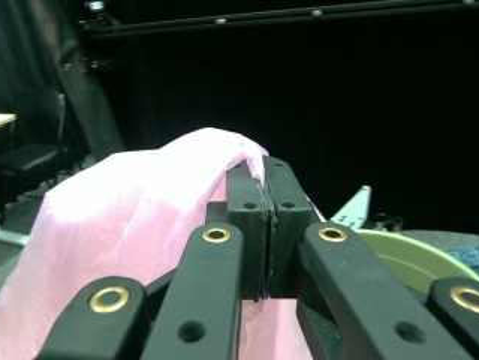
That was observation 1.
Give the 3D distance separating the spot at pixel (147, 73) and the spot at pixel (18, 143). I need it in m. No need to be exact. ~1.3 m
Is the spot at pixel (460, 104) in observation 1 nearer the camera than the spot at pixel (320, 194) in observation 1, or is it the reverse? the spot at pixel (460, 104) in observation 1
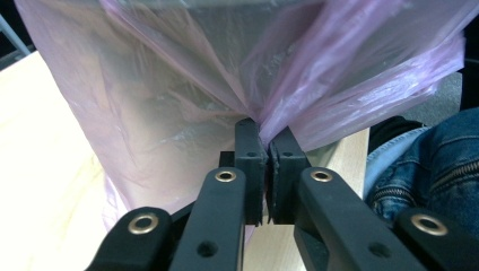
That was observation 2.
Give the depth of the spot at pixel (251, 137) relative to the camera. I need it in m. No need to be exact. ~0.1 m
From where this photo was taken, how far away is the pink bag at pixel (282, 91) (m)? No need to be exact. ~0.1 m
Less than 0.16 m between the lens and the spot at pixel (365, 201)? nope
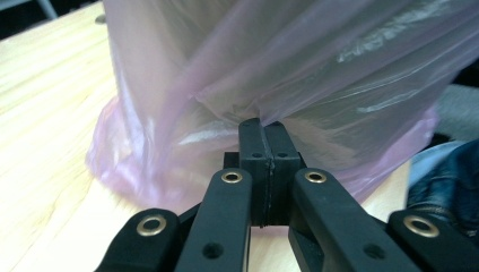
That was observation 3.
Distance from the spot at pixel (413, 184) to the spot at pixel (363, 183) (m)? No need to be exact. ~0.1 m
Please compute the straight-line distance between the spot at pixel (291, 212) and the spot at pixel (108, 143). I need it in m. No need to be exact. ~0.2 m
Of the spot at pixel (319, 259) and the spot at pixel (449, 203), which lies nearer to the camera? the spot at pixel (319, 259)
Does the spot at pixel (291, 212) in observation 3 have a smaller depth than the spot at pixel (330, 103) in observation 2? yep
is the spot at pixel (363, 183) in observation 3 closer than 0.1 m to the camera nope
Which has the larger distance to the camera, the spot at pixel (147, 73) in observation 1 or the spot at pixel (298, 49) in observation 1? the spot at pixel (147, 73) in observation 1
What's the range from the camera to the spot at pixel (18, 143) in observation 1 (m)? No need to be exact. ~2.1 m
